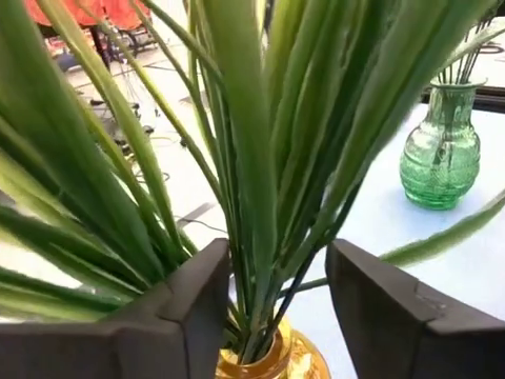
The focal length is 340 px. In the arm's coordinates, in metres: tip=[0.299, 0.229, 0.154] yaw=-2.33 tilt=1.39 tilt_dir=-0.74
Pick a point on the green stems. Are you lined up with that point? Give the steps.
Green stems: at (250, 190)
Spot straight below the gripper: (279, 252)
Offset right in the image ≈ -0.007 m
Offset up in the image ≈ -0.008 m (measured in the arm's xy plane; from this camera angle, the point appears above the landing spot)
Image right, in the arm's axes = (cos(yaw), sin(yaw)) = (cos(-2.33), sin(-2.33)) = (-0.688, -0.725)
Image up, in the arm's axes = (-sin(yaw), cos(yaw)) = (0.725, -0.688)
Move = offset right × image right + offset up × image up = -0.007 × (-0.688, -0.725) + (-0.008) × (0.725, -0.688) = (-0.001, 0.011) m
Goal = tip + move = (0.299, 0.229) + (-0.001, 0.011) = (0.298, 0.240) m
Distance to move = √((-0.001)² + 0.011²) = 0.011 m
Lined up (within 0.02 m)? 0.011 < 0.02, so yes
